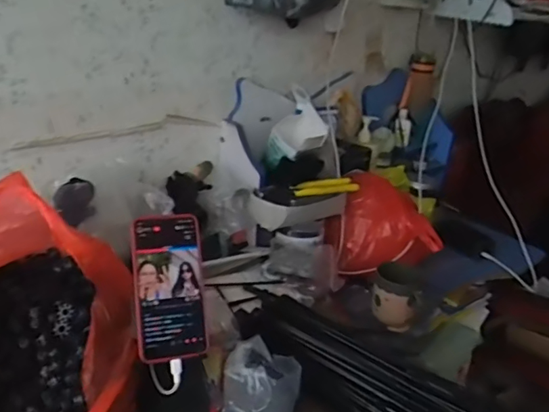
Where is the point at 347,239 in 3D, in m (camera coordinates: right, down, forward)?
(0.148, 0.068, 1.026)

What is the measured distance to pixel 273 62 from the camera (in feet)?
3.43

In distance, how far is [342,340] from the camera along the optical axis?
0.70 metres

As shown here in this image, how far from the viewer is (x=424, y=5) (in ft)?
4.14

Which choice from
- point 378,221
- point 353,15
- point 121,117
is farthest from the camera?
point 353,15

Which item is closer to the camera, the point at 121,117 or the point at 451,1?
the point at 121,117

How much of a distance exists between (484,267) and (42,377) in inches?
38.98

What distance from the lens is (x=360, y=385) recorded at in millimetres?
640

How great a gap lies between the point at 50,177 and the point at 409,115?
35.07 inches

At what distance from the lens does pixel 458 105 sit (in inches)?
52.27

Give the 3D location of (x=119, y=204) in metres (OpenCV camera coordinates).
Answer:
(-0.241, -0.002, 0.799)

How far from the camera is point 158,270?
1.938 feet

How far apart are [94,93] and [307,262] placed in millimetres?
456

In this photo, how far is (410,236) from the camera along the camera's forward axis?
0.96m

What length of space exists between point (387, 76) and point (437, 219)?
403 millimetres

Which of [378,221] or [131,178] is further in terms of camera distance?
[378,221]

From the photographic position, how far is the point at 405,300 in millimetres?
878

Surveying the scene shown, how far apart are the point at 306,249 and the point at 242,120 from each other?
0.990 feet

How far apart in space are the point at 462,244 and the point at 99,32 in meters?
0.99

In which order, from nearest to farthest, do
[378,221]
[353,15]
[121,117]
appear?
[121,117] → [378,221] → [353,15]

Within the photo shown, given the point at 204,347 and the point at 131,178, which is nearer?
the point at 204,347

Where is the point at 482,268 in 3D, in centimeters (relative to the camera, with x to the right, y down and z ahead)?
(49.6, 14.9, 120.4)

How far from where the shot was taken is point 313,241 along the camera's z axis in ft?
3.12
